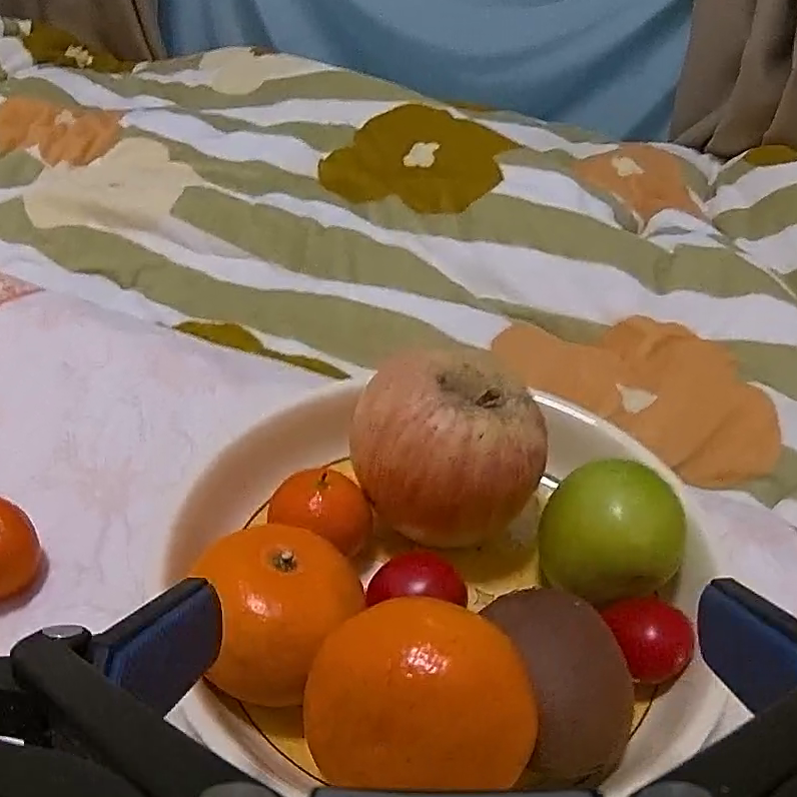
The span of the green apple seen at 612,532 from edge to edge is 52 mm.
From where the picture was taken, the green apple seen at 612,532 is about 242 mm away.
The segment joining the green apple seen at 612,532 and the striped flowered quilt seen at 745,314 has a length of 577 mm.
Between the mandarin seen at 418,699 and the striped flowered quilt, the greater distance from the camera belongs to the striped flowered quilt.
